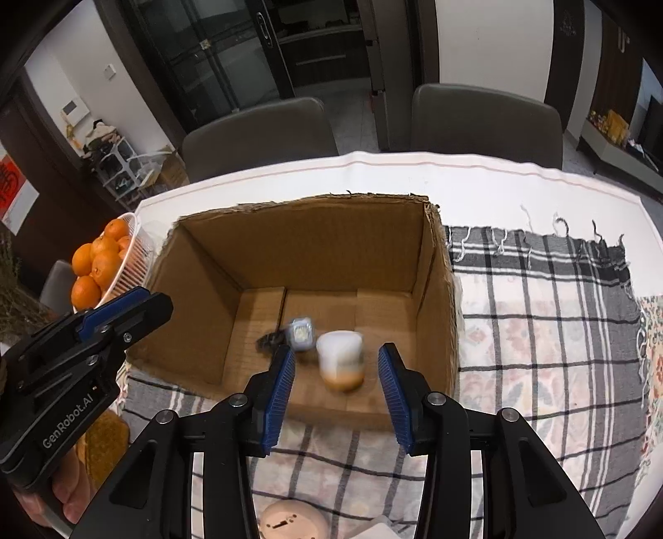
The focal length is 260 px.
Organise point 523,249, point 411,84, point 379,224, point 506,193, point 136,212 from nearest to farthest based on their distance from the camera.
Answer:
point 379,224
point 523,249
point 506,193
point 136,212
point 411,84

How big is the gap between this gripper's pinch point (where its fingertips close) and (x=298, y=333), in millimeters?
133

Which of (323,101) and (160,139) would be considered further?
(323,101)

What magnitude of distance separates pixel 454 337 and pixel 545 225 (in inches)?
13.56

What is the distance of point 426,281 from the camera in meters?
0.195

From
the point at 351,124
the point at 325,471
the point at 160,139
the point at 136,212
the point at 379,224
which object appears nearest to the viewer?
the point at 379,224

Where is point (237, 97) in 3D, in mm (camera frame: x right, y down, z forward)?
(-547, -1053, 1064)

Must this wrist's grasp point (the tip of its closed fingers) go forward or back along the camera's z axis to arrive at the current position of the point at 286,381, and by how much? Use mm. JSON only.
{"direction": "back", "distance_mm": 31}

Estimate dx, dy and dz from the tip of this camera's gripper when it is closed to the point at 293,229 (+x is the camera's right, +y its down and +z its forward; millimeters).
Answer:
(-36, -85, 83)

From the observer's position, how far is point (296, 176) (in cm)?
43.7

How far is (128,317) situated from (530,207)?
0.497 meters

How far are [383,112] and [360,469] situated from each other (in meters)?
1.633

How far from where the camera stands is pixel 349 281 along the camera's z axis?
27.7 cm

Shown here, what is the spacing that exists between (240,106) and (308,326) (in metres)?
1.468

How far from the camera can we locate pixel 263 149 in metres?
0.464

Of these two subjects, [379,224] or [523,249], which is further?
[523,249]

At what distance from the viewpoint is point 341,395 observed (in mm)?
247

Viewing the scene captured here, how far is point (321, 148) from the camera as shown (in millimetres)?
444

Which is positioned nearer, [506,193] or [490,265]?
[490,265]

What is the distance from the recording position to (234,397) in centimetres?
7.7

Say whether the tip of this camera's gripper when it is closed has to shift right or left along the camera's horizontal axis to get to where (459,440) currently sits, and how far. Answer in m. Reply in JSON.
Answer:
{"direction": "right", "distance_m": 0.034}

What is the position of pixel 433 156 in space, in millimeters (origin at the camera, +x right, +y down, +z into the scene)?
(178, -236, 398)

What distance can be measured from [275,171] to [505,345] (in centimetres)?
48.0

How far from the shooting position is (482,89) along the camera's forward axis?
338 mm

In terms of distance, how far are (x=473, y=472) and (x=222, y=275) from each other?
362 millimetres

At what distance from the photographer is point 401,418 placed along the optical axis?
0.076 meters

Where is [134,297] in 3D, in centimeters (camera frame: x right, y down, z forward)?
(-12.6, 0.8, 12.5)
